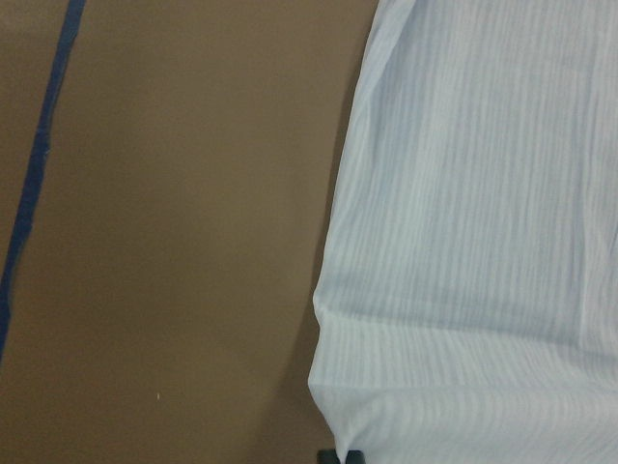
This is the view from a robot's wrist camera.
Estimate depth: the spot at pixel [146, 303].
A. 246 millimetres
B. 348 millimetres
A
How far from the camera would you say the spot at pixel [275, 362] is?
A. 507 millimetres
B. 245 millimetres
B
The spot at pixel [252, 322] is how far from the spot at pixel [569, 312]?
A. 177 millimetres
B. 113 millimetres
A
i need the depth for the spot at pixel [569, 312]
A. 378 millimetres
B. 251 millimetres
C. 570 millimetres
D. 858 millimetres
B
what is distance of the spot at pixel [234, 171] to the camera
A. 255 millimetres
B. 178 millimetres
A
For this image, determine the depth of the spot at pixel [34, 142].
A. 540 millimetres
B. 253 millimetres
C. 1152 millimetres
B
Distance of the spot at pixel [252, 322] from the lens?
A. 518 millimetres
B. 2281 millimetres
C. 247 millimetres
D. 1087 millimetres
C
